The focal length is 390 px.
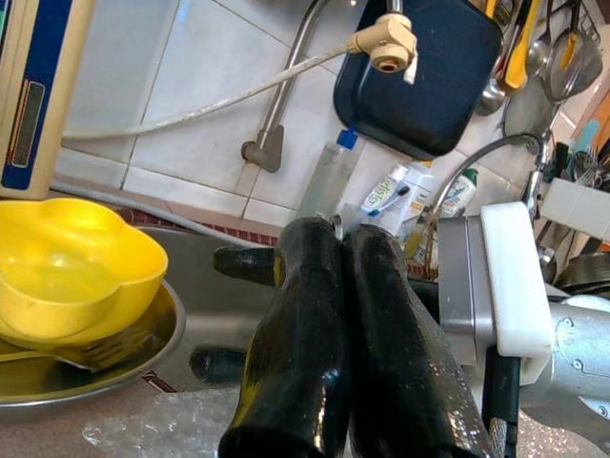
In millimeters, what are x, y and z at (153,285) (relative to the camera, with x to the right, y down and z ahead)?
(-92, 34, 228)

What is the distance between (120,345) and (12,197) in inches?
7.18

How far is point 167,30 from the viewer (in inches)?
18.83

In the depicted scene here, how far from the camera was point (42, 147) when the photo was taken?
0.32 m

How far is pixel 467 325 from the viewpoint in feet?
0.38

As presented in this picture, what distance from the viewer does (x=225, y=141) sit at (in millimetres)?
577

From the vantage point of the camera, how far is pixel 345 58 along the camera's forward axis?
63.4 centimetres

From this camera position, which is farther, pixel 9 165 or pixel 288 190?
pixel 288 190

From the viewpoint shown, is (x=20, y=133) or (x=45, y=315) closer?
(x=45, y=315)

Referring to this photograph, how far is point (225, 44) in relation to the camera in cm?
52.4

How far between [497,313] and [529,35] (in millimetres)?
856

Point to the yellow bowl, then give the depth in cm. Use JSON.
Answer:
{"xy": [71, 272], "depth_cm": 26.4}

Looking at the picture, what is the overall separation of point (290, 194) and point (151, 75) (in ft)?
0.96

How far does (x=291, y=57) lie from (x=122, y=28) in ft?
0.73

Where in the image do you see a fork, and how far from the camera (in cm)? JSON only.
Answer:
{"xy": [85, 352], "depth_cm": 21.8}

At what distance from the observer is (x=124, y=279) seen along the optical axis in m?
0.27

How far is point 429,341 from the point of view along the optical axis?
62mm

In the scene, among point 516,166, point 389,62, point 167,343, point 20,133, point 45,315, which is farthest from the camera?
point 516,166

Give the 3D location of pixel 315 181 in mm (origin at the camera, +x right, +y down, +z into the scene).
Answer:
(15, -80, 653)
